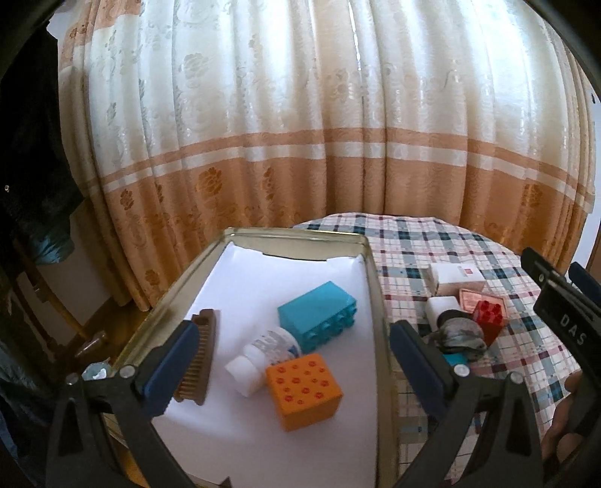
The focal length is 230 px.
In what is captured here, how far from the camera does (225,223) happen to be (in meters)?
0.65

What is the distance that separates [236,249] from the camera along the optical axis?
1.052ft

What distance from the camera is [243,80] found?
0.38m

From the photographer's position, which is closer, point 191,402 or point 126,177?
point 191,402

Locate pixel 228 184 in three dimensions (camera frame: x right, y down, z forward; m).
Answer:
(-0.183, -0.205, 0.610)

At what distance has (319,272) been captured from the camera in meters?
0.29

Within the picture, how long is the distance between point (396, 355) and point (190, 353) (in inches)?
3.75

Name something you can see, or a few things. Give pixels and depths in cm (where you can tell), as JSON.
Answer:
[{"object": "teal brick", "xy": [317, 315], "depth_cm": 19.0}, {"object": "white bottle", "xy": [259, 356], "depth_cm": 15.2}, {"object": "gold metal tray", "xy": [375, 285], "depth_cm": 21.1}, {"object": "brown comb", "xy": [197, 356]}, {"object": "orange cube", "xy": [304, 390], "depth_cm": 12.3}]

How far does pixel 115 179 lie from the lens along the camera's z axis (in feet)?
2.02

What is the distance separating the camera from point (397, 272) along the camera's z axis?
11.55 inches

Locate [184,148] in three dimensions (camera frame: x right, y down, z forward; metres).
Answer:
(-0.282, -0.283, 0.500)

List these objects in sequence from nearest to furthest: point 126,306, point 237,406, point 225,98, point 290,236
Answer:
point 237,406, point 290,236, point 225,98, point 126,306

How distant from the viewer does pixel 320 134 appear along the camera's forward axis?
0.43 metres

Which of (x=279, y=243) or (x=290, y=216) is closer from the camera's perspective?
(x=279, y=243)

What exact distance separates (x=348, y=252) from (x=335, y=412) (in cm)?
20.9

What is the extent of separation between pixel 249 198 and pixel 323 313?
514 mm

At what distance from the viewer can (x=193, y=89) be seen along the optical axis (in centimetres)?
42.8

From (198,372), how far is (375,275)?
0.603 feet
